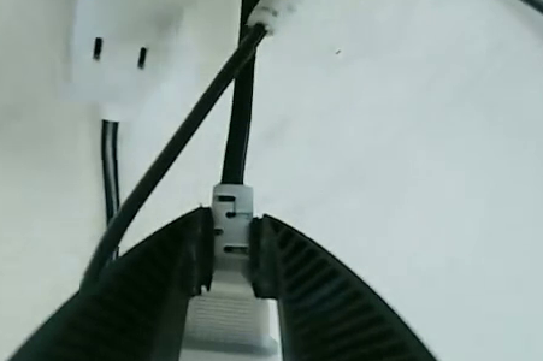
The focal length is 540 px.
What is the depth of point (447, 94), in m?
0.19
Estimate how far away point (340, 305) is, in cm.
10.1
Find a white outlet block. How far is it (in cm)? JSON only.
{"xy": [130, 0], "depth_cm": 14.6}
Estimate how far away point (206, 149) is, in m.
0.19
